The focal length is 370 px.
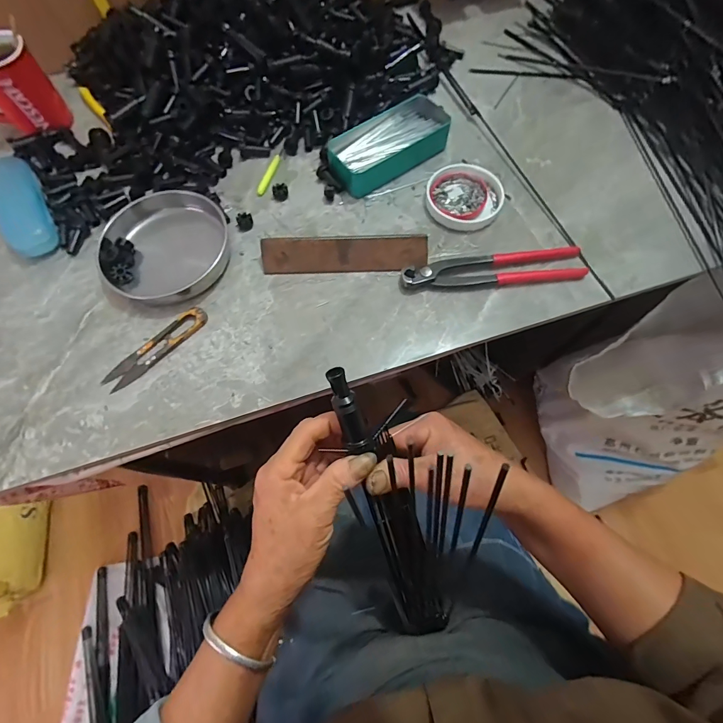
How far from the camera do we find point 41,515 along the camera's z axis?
1009mm

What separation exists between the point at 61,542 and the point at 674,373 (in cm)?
148.7

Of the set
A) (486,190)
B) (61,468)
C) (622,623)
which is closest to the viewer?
(622,623)

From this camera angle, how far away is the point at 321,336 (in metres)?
0.389

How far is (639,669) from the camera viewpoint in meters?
0.259

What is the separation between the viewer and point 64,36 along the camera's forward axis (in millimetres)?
546

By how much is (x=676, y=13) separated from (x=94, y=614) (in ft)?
5.388

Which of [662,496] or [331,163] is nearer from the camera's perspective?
[331,163]

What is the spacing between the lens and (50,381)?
0.376 metres

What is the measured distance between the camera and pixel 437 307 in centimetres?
40.3

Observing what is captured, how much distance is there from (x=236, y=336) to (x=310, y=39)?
0.419 meters

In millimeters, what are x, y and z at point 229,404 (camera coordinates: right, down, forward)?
(-129, 42, 364)

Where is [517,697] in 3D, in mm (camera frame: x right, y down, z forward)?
(97, 210, 233)

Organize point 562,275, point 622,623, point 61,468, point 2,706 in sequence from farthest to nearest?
1. point 2,706
2. point 562,275
3. point 61,468
4. point 622,623

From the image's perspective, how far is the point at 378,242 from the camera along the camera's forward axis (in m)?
0.405

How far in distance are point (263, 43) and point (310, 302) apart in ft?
1.281

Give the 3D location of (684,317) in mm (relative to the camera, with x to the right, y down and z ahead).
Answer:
(588, -81, 677)

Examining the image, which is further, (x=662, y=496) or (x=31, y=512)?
(x=662, y=496)

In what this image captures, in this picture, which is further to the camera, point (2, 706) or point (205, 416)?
point (2, 706)

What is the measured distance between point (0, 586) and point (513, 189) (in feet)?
4.566

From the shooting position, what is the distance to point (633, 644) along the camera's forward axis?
264mm

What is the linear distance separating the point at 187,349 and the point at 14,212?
27.5 cm

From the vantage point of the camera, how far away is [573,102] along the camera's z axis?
1.671 feet
